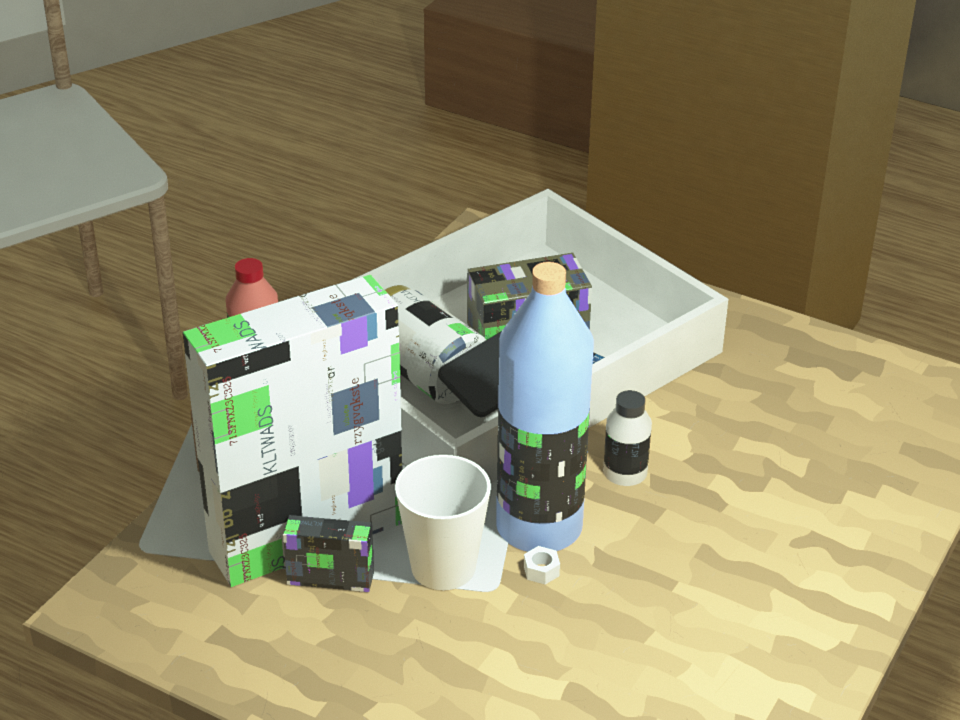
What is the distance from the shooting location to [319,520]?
168.1cm

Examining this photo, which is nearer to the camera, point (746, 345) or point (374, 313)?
point (374, 313)

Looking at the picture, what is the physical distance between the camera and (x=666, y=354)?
193.2 centimetres

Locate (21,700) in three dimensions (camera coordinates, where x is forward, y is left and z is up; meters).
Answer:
(2.622, 0.686, -0.510)

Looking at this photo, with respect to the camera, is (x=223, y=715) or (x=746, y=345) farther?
(x=746, y=345)

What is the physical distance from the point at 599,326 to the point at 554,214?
6.83 inches

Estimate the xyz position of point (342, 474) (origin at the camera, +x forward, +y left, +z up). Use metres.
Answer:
(1.695, 0.133, -0.111)

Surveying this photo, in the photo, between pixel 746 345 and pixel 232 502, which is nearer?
pixel 232 502

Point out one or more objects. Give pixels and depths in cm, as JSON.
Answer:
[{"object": "bottle", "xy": [543, 417], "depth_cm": 163.8}]

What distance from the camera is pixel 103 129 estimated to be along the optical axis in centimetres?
304.5

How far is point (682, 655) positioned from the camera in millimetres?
1641

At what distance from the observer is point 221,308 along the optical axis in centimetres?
341.0

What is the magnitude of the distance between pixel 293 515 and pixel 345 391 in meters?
0.141

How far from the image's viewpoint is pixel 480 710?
1586mm

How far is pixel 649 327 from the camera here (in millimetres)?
2039

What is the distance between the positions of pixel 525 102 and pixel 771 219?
1.104m

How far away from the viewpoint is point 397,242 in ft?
11.798

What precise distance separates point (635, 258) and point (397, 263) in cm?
27.8
